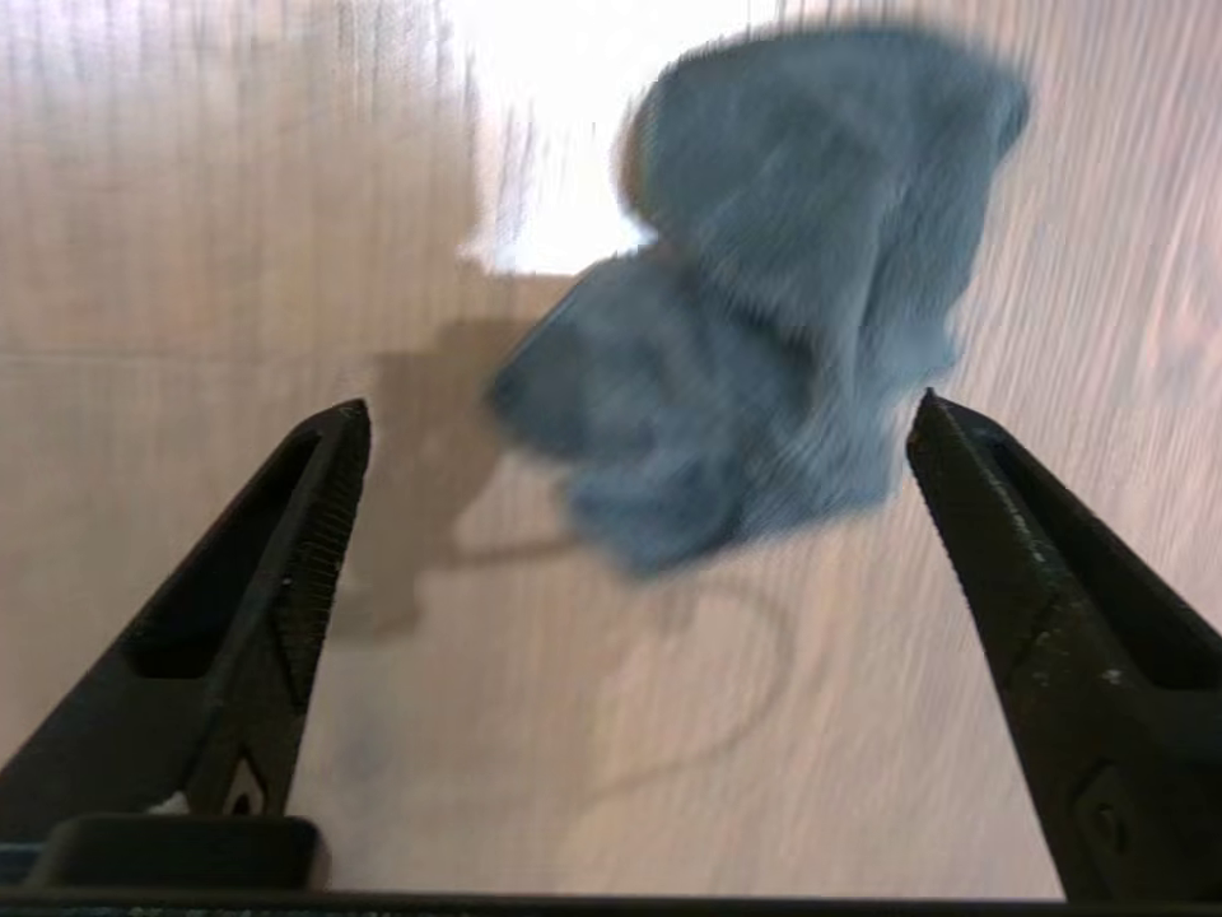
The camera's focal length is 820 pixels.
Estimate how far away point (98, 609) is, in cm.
28.6
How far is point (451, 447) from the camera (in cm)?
28.0
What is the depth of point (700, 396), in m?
0.253
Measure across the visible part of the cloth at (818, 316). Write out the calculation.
Real size ≈ 11.9 cm
Edge pixels: (636, 221), (938, 379)
Size in pixels = √((938 − 636)² + (379 − 221)²) = 341 px
